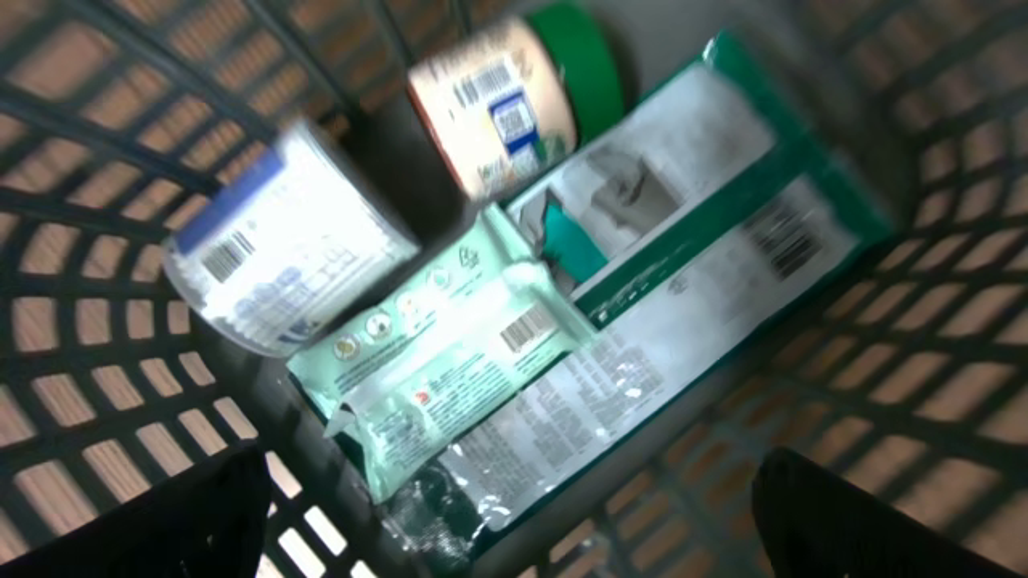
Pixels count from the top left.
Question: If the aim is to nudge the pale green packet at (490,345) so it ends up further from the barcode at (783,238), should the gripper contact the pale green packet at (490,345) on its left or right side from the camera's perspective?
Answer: Right

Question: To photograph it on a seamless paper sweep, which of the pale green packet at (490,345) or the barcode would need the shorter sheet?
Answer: The barcode

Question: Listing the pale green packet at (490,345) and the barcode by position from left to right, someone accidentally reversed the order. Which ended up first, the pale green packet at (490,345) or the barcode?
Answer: The barcode

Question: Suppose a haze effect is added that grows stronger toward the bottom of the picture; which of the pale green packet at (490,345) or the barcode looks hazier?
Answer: The pale green packet

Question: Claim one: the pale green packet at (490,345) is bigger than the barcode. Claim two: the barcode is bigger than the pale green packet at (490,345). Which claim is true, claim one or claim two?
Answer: Claim one

